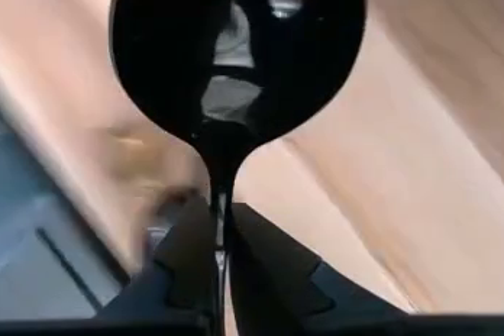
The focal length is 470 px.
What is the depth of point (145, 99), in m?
0.095
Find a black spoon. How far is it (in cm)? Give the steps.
Pixel: (239, 16)
Endpoints: (110, 18), (305, 121)
Apparent span = √((305 - 110)² + (121 - 18)²) = 221 px
True span ≈ 4.4 cm
Depth = focal length · true span / apparent span = 470 · 4.4 / 221 = 9.4 cm
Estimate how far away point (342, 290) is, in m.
0.065
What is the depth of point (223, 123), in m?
0.097
